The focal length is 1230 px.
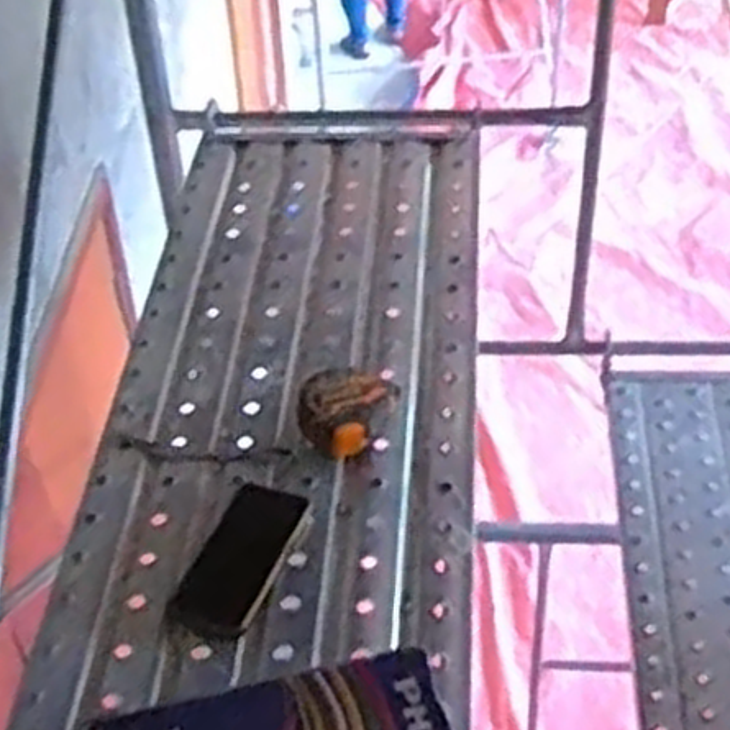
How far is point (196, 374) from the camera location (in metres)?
1.323

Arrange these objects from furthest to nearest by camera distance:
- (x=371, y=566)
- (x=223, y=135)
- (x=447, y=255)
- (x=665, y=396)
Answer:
(x=665, y=396), (x=223, y=135), (x=447, y=255), (x=371, y=566)

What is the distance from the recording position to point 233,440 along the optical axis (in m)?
1.243

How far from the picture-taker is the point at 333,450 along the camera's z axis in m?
1.190

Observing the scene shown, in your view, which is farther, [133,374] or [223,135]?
[223,135]

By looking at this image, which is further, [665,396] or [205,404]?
[665,396]

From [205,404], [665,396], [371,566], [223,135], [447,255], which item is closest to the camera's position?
[371,566]

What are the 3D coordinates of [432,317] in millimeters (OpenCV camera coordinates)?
(75, -53, 1377)

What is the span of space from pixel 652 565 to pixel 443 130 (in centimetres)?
64.5

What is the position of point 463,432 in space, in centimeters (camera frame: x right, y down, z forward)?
(9.9, 6.8, 123.9)

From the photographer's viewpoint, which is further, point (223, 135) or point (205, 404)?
point (223, 135)

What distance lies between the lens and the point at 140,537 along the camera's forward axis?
3.761 feet

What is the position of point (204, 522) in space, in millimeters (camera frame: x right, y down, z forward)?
(-152, 149, 1154)

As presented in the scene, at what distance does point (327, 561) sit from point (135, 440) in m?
0.255

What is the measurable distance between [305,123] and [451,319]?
0.505 m

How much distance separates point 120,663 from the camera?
1037 mm

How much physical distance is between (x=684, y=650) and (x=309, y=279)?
653 millimetres

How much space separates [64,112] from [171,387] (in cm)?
94.8

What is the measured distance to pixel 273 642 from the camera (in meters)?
1.039

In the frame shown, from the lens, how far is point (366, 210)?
1.506 metres

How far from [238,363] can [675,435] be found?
0.780 m

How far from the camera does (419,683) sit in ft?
2.959

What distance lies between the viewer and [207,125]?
170.5 cm
